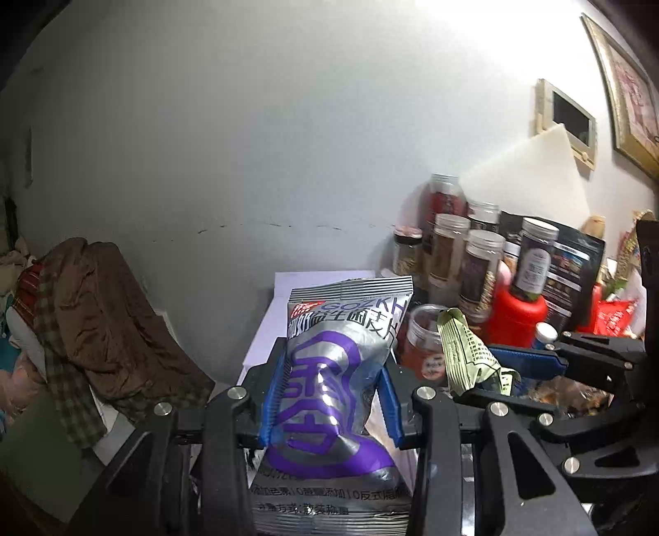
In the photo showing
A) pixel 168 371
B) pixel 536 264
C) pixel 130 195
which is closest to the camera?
pixel 536 264

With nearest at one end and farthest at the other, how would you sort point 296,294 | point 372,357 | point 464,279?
point 372,357 → point 296,294 → point 464,279

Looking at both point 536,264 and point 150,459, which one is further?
point 536,264

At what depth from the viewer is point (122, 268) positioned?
0.570 metres

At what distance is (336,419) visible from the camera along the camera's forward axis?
65 mm

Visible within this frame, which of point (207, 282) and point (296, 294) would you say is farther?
point (207, 282)

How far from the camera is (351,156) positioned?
45.6cm

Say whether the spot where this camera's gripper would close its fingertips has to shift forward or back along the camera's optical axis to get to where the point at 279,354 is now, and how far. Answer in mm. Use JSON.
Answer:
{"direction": "back", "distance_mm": 30}

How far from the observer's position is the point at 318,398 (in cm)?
6.9

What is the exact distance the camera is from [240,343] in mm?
709

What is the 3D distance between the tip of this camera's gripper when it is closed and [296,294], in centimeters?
3.4

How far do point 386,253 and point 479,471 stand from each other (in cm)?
50.1

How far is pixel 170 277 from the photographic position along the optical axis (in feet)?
2.134

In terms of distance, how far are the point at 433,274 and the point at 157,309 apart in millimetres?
830

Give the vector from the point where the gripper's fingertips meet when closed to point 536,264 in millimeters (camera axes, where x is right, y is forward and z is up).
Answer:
(295, 139, 55)

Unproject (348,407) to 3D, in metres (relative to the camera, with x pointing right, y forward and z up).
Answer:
(0.007, 0.076, -0.043)

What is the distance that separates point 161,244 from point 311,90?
0.561 m

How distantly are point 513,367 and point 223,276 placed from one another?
2.085 feet

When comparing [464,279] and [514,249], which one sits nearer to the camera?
[464,279]

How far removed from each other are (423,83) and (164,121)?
0.615m

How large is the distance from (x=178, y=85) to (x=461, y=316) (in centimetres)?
73.1

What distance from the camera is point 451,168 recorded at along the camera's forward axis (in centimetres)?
43.1

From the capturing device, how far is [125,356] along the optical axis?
1.672 ft

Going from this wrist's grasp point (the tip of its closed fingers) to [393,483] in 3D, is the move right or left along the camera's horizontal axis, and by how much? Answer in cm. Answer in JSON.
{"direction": "right", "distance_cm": 1.9}

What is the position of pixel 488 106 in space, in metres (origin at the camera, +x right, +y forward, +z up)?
(0.329, 0.351, 0.355)

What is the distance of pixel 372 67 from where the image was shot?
0.364 meters

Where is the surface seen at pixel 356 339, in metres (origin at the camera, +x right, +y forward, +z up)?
(0.010, 0.089, -0.022)
